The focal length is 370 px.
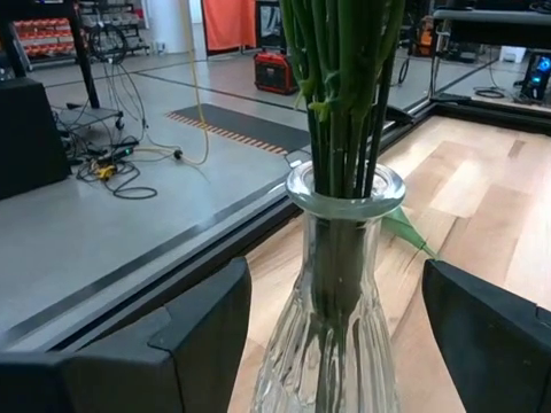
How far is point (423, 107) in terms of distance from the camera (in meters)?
0.619

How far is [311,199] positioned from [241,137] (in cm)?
285.1

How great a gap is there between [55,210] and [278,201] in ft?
6.688

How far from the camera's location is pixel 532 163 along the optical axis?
45.5 cm

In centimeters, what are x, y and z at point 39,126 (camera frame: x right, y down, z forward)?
(-128.5, -43.6, 213.2)

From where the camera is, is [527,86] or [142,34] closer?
[527,86]

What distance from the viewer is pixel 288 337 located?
0.113 m

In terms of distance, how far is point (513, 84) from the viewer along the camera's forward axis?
3615mm

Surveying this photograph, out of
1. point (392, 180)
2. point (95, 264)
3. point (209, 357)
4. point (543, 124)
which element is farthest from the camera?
point (95, 264)

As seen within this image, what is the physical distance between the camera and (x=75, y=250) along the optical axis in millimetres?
1738

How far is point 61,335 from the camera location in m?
0.223

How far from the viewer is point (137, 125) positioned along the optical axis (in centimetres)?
313.4

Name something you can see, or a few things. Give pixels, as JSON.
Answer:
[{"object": "ribbed glass vase", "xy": [336, 298]}]

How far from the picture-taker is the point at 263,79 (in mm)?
3997

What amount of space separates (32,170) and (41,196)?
0.161m

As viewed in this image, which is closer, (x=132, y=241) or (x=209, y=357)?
(x=209, y=357)

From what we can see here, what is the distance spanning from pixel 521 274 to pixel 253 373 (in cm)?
22.0

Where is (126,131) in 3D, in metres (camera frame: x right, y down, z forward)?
(-1.163, -0.592, 3.028)
